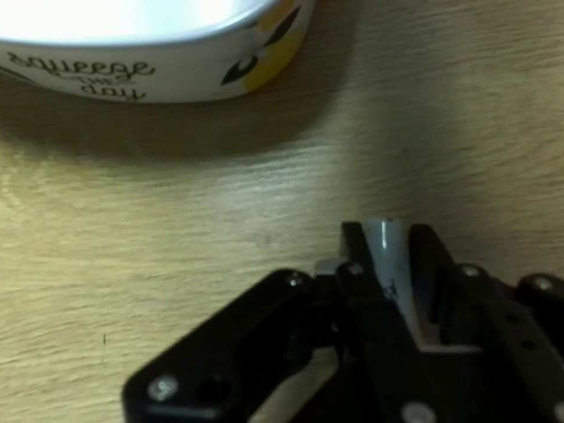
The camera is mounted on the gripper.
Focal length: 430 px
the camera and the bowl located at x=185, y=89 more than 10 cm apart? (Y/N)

Y.

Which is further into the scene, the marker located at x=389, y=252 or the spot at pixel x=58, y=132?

The spot at pixel x=58, y=132.

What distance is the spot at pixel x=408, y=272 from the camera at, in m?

0.160 m.

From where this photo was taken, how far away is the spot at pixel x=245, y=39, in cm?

14.1 cm.

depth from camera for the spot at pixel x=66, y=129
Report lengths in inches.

7.8 in.

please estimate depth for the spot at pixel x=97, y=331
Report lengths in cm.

18.4 cm.

